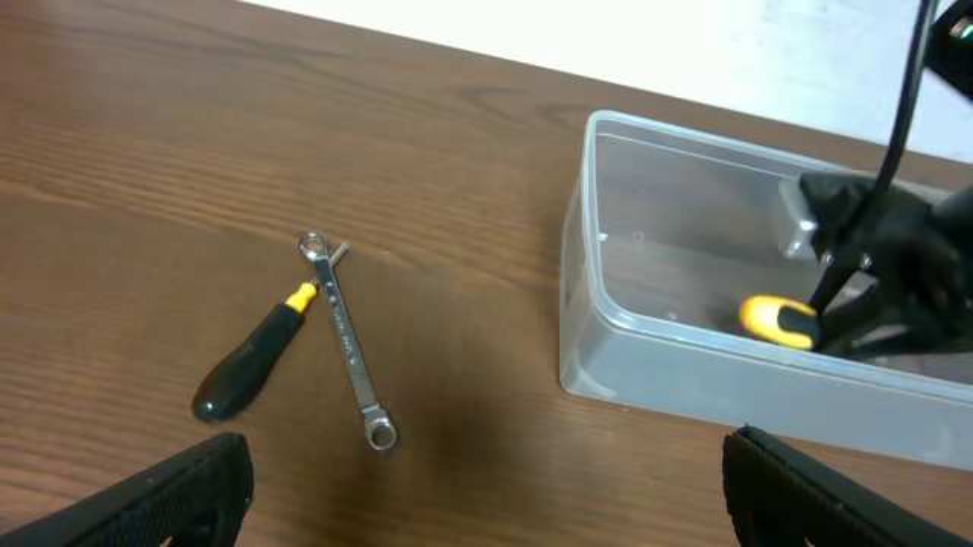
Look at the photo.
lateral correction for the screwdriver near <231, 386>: Left.
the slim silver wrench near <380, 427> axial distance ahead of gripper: 13.9 centimeters.
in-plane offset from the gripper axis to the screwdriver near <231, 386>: 13.9 centimeters left, 9.8 centimeters down.
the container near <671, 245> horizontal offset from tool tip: 15.2 centimeters right.
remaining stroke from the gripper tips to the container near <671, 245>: 31.4 centimeters.
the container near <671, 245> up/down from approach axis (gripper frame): 8.9 centimeters down.
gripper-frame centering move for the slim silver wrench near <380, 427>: 6.1 centimeters left, 12.6 centimeters down.
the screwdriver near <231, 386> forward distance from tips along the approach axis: 14.0 centimeters.
